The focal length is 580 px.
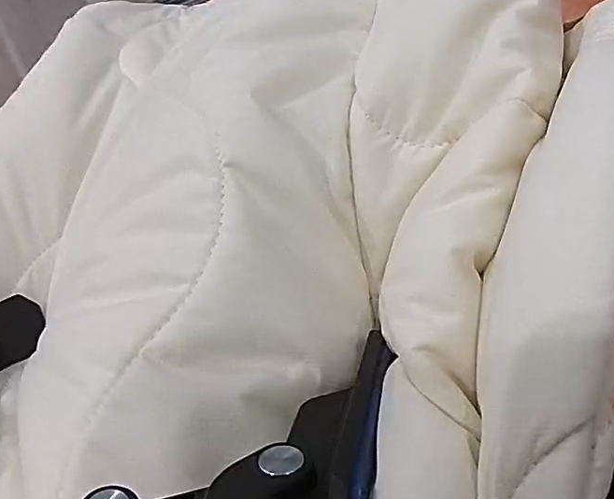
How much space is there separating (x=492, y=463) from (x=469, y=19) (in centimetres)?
10.2

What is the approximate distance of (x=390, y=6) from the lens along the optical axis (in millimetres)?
148

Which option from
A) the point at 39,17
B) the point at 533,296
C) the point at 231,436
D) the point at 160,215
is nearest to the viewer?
the point at 533,296

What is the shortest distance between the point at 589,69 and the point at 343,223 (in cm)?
6.3

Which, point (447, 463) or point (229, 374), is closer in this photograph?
point (447, 463)

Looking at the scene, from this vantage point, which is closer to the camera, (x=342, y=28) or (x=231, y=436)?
(x=231, y=436)

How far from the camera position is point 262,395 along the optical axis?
0.113 meters

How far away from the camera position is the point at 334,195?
0.131 m

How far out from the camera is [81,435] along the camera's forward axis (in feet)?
0.375

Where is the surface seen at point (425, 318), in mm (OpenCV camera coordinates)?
(21, 12, 103)

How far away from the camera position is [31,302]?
0.173 m

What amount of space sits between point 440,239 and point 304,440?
0.044 m

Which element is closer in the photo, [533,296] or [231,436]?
[533,296]

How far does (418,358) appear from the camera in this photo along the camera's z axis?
0.330ft

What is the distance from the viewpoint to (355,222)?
0.128 m

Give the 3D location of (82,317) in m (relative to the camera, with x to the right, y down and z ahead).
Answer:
(-0.056, 0.017, 0.136)

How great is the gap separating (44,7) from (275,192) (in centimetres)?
171.8

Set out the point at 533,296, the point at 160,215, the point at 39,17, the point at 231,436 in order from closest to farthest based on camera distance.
the point at 533,296 → the point at 231,436 → the point at 160,215 → the point at 39,17

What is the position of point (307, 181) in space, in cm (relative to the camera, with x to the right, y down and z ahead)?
(0.0, -1.5, 13.0)

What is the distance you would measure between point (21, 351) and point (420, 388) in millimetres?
125

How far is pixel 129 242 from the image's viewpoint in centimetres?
13.5

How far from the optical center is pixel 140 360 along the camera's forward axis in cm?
11.6

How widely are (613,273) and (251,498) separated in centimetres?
6.2
